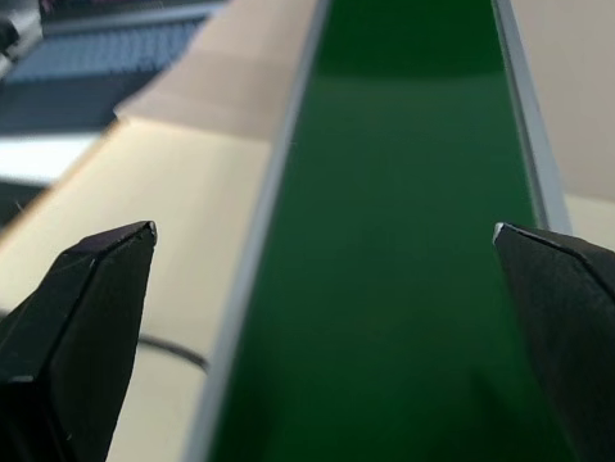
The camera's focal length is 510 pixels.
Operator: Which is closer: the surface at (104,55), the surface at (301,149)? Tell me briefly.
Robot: The surface at (301,149), I think.
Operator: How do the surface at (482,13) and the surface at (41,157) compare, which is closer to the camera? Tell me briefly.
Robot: I'd say the surface at (482,13).
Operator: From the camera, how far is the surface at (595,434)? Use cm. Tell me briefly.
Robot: Depth: 7.5 centimetres.
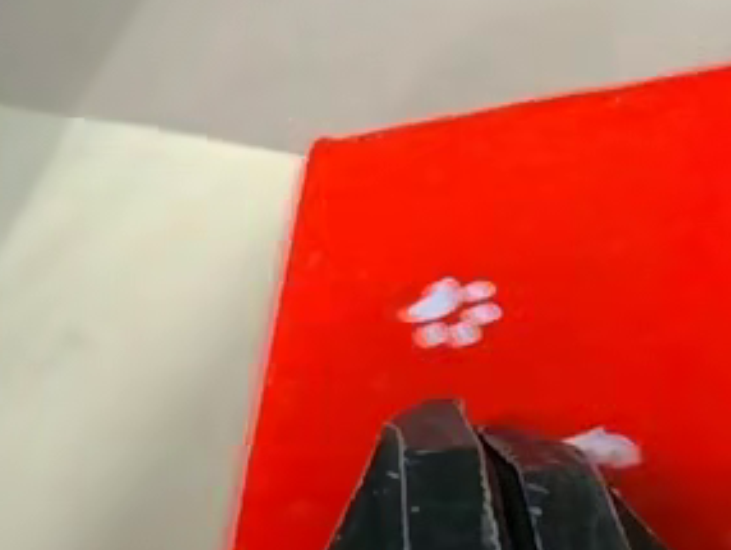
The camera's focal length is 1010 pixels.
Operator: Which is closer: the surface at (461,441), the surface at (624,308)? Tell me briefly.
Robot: The surface at (461,441), I think.
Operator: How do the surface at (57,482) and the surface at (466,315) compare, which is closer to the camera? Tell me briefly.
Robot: I'd say the surface at (466,315).
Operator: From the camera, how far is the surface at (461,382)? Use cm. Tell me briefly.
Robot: Depth: 11.9 centimetres.
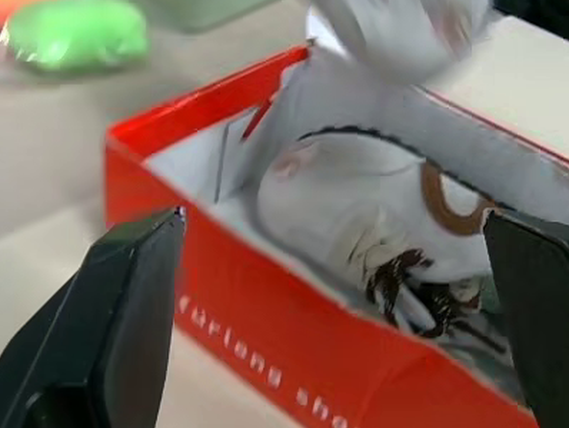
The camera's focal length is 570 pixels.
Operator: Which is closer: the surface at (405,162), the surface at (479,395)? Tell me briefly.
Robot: The surface at (479,395), I think.
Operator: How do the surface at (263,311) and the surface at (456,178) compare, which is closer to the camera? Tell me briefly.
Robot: I'd say the surface at (263,311).
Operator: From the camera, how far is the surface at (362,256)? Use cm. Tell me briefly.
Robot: Depth: 27.2 centimetres.
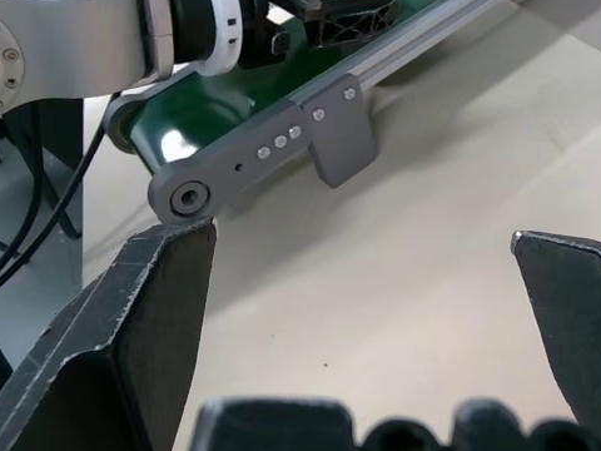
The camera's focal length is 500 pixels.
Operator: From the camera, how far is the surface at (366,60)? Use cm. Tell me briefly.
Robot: Depth: 27.7 centimetres.
